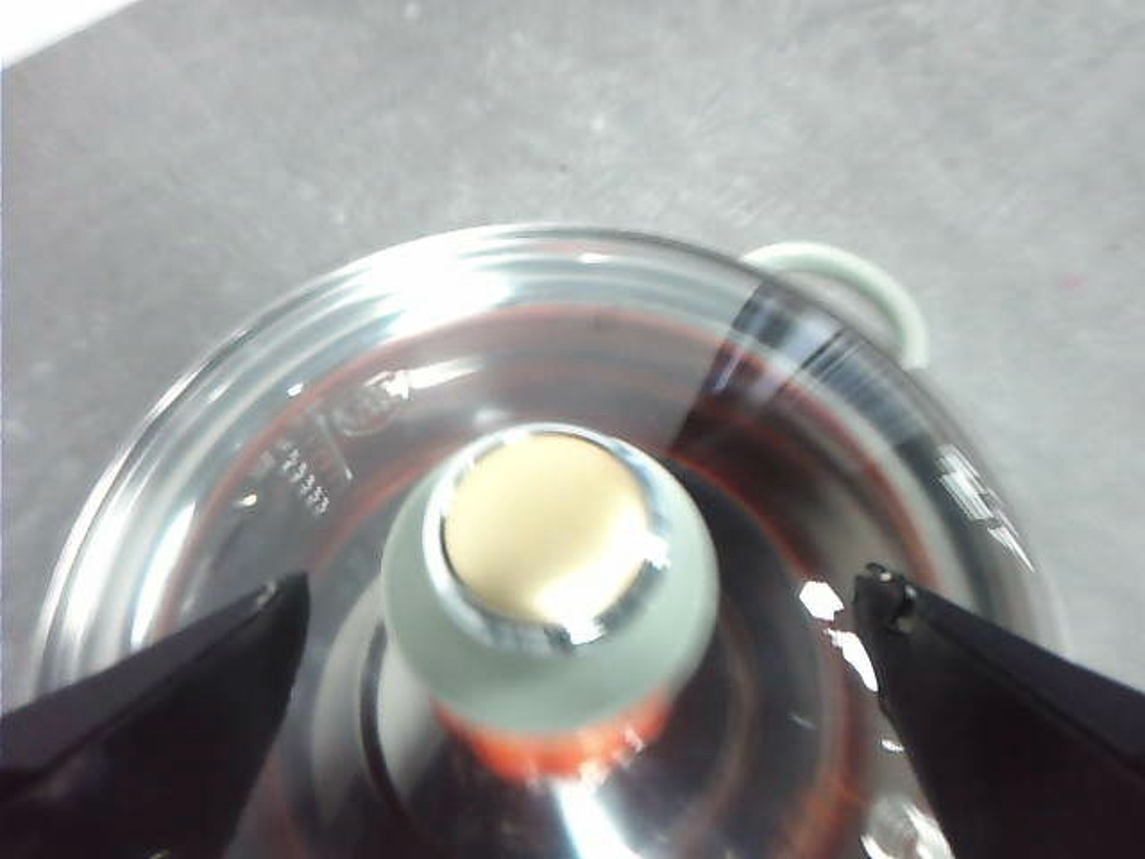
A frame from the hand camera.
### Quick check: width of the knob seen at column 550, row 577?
3.8 cm

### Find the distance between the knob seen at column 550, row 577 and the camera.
14.9 cm

